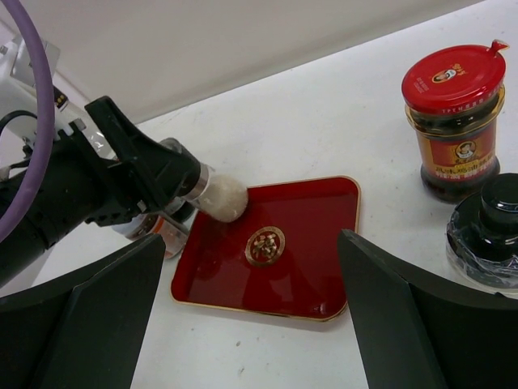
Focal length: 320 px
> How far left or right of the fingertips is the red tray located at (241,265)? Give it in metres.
left: 0.02 m
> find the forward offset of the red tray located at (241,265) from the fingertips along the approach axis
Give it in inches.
4 in
